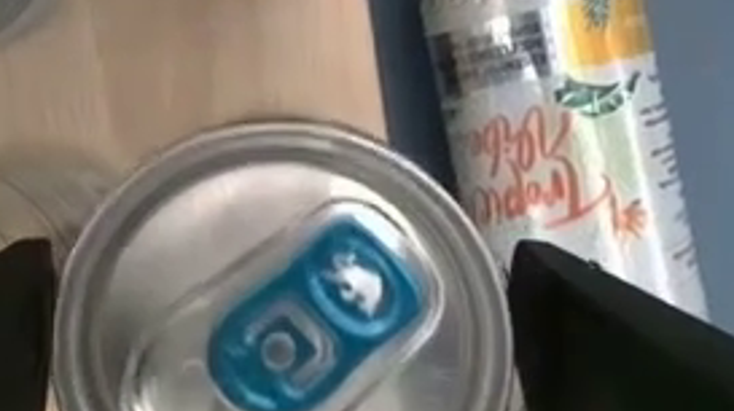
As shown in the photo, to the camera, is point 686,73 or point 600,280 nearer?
point 600,280

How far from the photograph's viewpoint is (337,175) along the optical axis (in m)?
0.102

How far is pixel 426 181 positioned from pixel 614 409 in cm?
3.1

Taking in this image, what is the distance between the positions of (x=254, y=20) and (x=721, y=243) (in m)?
0.163

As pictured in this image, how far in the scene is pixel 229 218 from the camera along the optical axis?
101mm

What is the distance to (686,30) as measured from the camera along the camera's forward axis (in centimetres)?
28.3

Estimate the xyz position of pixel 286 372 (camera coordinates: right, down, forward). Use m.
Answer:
(-0.009, 0.018, 0.098)

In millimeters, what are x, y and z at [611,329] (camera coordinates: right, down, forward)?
(22, 11, 88)

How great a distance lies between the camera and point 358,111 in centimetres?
23.6

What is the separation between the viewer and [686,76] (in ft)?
0.934

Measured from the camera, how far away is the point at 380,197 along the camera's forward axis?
0.103 m

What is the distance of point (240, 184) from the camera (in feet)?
0.332

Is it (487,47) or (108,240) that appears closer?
(108,240)

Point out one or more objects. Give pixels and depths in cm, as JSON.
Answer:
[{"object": "blue-tabbed can", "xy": [278, 329], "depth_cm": 9.8}]

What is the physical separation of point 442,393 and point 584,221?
13.7 centimetres

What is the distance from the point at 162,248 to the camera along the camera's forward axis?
0.329 ft

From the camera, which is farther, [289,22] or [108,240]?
[289,22]
